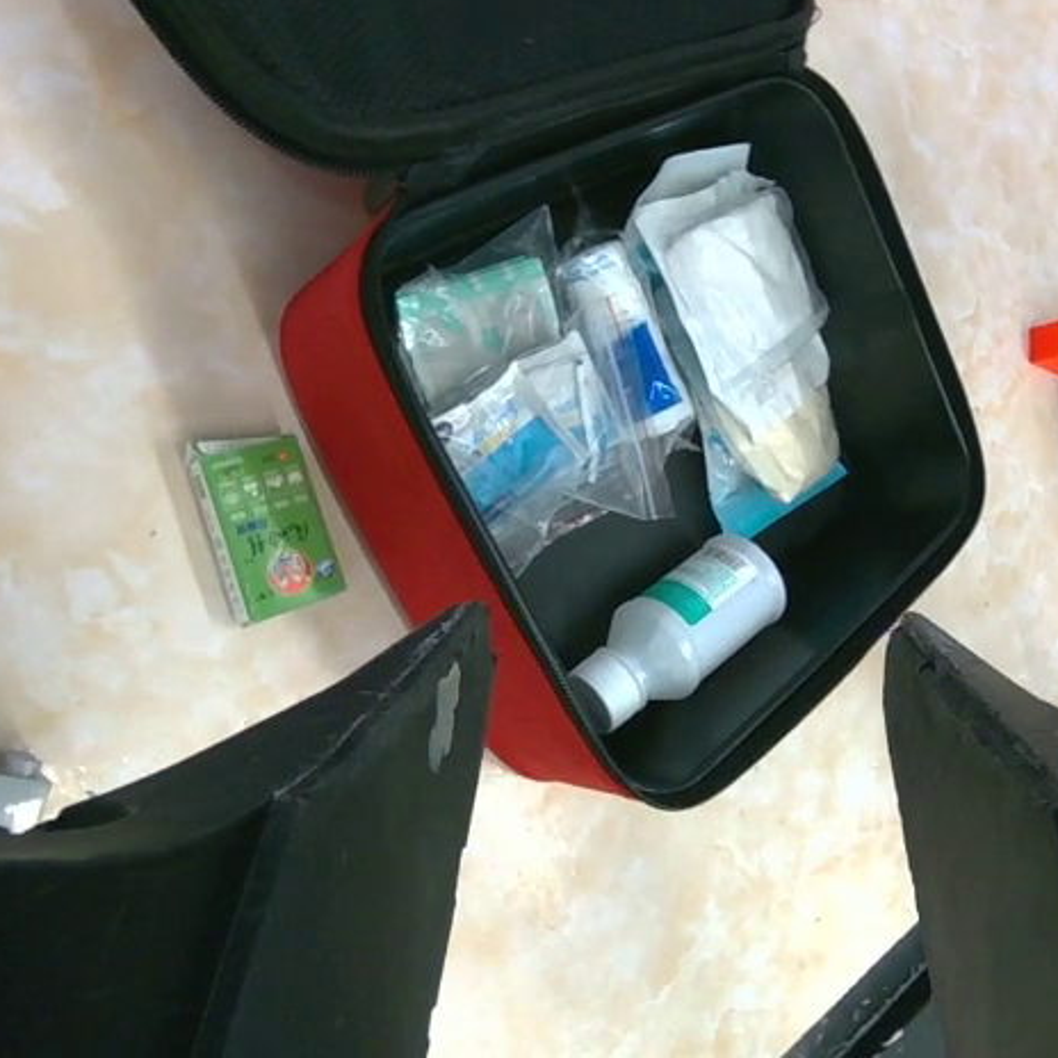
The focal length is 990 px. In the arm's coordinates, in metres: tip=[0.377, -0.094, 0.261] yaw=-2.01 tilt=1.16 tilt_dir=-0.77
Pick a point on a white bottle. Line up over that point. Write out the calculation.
White bottle: at (707, 607)
Spot straight below the gripper: (264, 665)
Error right in the picture: about 0.159 m
Error up in the picture: about 0.025 m
Picture right, in the arm's axes = (cos(yaw), sin(yaw)) = (cos(-2.01), sin(-2.01)) = (-0.425, -0.905)
Picture up, in the arm's axes = (-sin(yaw), cos(yaw)) = (0.905, -0.425)
Move = error right * picture right + error up * picture up = 0.159 * (-0.425, -0.905) + 0.025 * (0.905, -0.425) = (-0.045, -0.155) m
Target = tip + move = (0.377, -0.094) + (-0.045, -0.155) = (0.332, -0.249) m
Length of the move = sqrt((-0.045)^2 + (-0.155)^2) = 0.161 m
Lined up before moving (within 0.02 m)? 0.161 >= 0.02, so no
